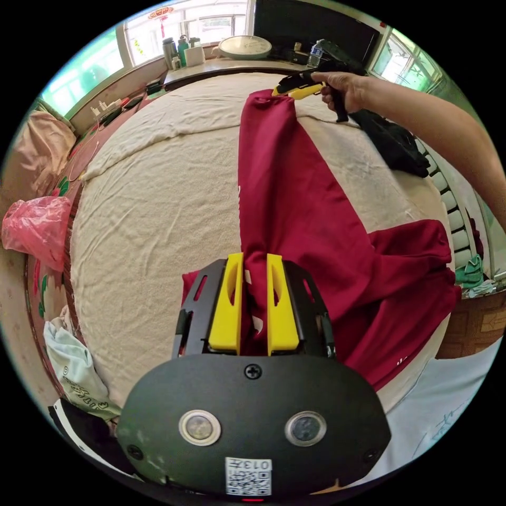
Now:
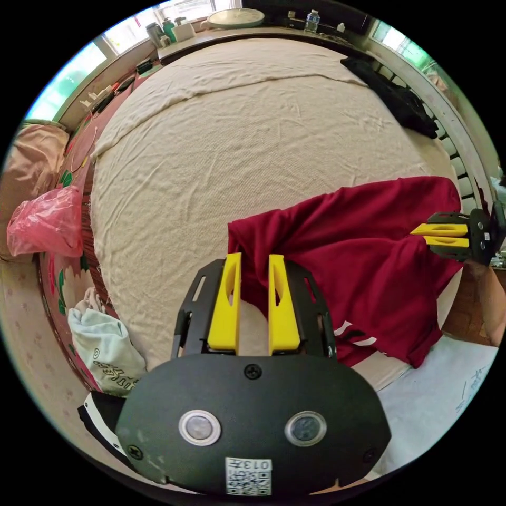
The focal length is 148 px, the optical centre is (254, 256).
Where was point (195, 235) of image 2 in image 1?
[151, 292]
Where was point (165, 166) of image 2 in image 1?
[134, 212]
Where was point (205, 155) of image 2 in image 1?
[170, 208]
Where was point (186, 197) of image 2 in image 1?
[147, 251]
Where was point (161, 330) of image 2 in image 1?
[120, 369]
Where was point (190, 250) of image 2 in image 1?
[145, 305]
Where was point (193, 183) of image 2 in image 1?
[155, 237]
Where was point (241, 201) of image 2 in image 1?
[195, 264]
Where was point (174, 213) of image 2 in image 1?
[135, 265]
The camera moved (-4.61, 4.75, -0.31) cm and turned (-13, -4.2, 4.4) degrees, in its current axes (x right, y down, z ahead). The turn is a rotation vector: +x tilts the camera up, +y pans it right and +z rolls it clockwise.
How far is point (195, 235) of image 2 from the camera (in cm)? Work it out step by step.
In image 1: (151, 292)
Lens distortion: too large to triangulate
Estimated depth ≈ 19.4 cm
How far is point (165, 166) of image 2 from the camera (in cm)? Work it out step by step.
In image 1: (134, 212)
Lens distortion: too large to triangulate
Estimated depth ≈ 19.2 cm
